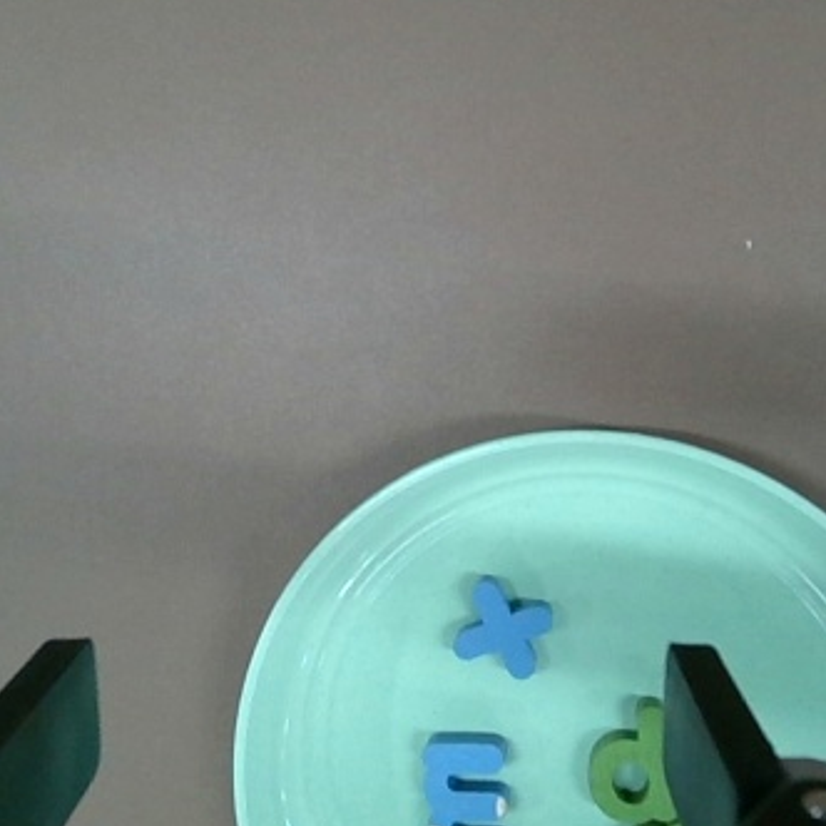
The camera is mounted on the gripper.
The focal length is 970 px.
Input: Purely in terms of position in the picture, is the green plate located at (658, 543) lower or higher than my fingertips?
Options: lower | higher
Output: higher
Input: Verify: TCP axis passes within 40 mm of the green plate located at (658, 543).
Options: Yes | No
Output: No
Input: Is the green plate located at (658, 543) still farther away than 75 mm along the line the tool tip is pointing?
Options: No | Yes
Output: Yes
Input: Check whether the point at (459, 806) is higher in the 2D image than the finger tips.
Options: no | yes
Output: no
